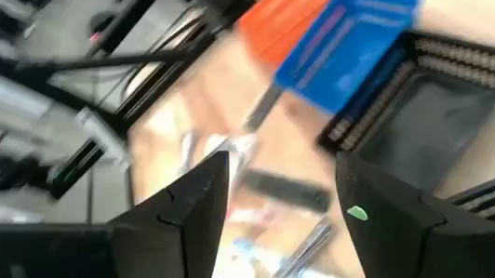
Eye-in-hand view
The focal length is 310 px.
Input: For the black bin at [422, 102] to reach the toiletries at [263, 175], which vertical direction in the image does it need to move? Format: JSON
Output: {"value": "down"}
Input: Which way across the photo must the toiletries at [263, 175] be dragged so that it reaches the black bin at [422, 102]? Answer right or left. Format: JSON
Output: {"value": "right"}
Input: i'm wondering: would 61 cm forward take the fingertips past the toiletries at [263, 175]? Format: JSON
Output: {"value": true}
